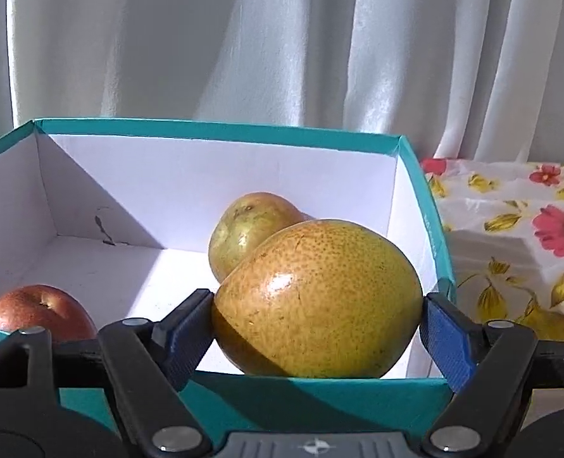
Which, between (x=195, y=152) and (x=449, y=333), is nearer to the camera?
(x=449, y=333)

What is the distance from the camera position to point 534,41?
42.9 centimetres

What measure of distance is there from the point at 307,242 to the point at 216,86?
14.57 inches

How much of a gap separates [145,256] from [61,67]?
0.21 metres

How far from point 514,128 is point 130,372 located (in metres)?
0.53

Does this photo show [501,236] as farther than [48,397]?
Yes

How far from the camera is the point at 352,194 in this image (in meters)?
0.32

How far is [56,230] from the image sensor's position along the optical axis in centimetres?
38.2

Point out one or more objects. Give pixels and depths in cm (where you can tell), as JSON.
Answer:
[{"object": "red apple", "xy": [42, 311], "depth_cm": 23.3}, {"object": "speckled yellow pear", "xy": [316, 300], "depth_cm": 11.8}, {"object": "greenish apple", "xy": [250, 233]}]

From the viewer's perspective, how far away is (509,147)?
0.51m

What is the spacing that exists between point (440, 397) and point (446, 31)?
0.40 meters

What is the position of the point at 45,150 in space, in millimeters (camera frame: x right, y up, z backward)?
(-190, 58, -340)

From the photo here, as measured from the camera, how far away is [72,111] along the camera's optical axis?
17.26 inches

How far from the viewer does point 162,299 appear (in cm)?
32.2

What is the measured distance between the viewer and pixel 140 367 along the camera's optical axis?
0.08 meters

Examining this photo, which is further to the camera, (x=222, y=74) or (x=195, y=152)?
(x=222, y=74)

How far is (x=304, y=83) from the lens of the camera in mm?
453

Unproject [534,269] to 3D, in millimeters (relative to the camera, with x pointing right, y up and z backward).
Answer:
(204, -36, -345)
